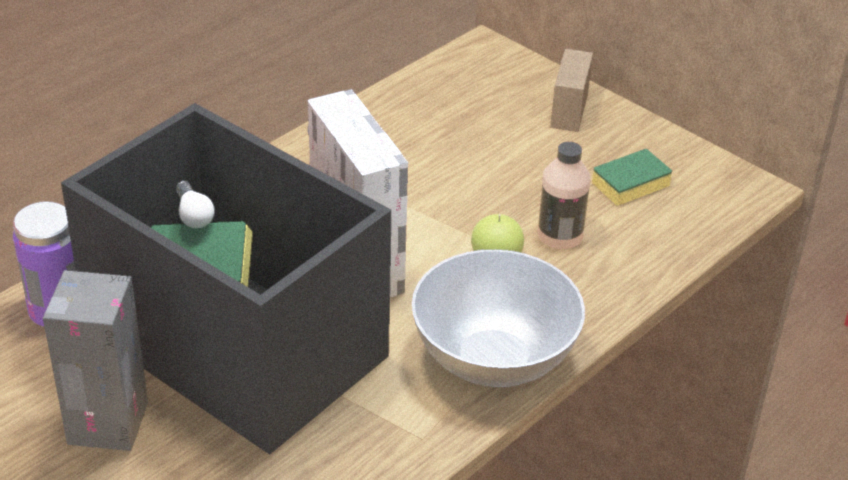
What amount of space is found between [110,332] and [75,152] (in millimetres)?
2121

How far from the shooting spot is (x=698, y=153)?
6.649 feet

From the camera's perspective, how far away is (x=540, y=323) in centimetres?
172.9

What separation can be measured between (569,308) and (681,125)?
485mm

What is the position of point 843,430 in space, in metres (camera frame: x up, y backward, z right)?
(-0.375, -2.883, 0.826)

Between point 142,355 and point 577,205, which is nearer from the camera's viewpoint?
point 142,355

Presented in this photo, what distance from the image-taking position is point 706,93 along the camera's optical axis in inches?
79.15

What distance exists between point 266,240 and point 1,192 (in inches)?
72.11

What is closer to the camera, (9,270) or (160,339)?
(160,339)

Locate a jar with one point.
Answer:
(42, 253)

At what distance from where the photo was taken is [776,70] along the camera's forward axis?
6.259 ft

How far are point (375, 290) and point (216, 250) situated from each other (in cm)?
18.7

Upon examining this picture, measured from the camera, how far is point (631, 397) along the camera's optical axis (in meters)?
2.434

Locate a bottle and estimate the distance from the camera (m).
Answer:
(564, 198), 1.810 m

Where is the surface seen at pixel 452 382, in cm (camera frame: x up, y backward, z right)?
(-16.3, -167.6, 3.3)

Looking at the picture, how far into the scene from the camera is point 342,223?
1.614 m

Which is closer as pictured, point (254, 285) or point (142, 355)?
point (142, 355)

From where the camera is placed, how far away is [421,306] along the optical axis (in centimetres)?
169.1

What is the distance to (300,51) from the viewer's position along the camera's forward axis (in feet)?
12.685
